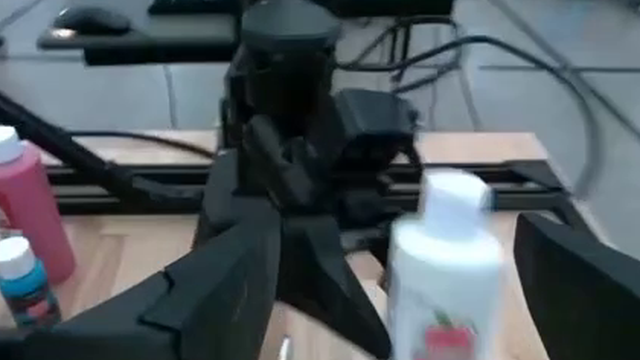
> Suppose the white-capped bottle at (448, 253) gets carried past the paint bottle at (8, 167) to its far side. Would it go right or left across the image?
left
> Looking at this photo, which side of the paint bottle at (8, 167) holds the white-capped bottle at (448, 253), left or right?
right
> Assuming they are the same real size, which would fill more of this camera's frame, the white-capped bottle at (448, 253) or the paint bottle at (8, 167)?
the white-capped bottle
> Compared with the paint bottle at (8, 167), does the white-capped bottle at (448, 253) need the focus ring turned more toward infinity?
no
